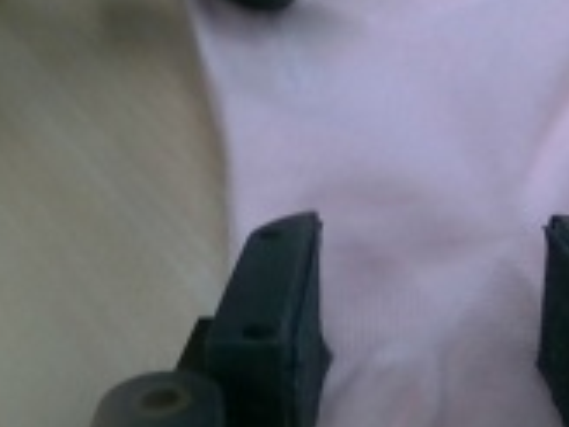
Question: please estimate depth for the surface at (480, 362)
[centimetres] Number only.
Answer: 9

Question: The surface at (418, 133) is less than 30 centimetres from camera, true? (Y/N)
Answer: Y

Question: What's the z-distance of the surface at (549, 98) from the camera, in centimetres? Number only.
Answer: 12

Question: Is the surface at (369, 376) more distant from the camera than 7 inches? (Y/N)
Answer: N

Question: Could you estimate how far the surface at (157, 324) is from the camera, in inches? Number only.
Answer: 5

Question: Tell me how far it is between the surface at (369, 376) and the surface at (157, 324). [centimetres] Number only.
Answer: 4

